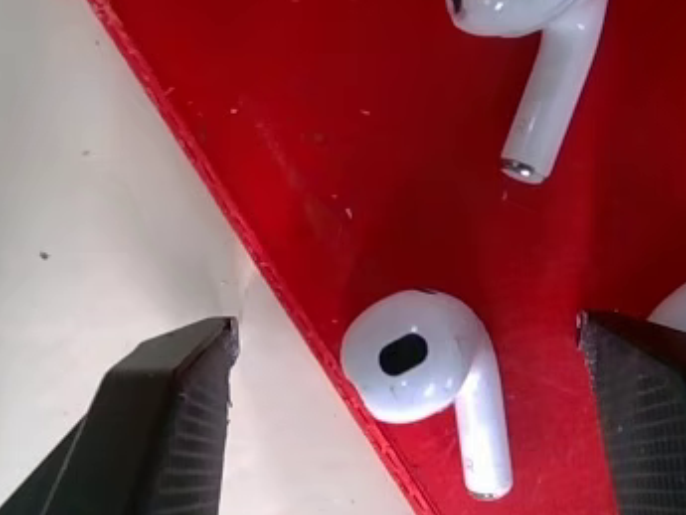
From where the picture was taken, the earbuds near (422, 364) are about 0.10 m away.
The camera sees the point at (335, 263) at a depth of 0.11 m.
The point at (476, 297) lies at a distance from the earbuds near (422, 364) of about 0.02 m.
From the look of it, the point at (0, 350) is 0.12 m from the camera.
The scene depth at the point at (140, 508) is 0.07 m.
Seen from the camera, the point at (410, 213) lies at a depth of 0.11 m.
From the lens, the point at (128, 140) is about 0.11 m away.
The camera is separated from the point at (142, 301) by 0.12 m.
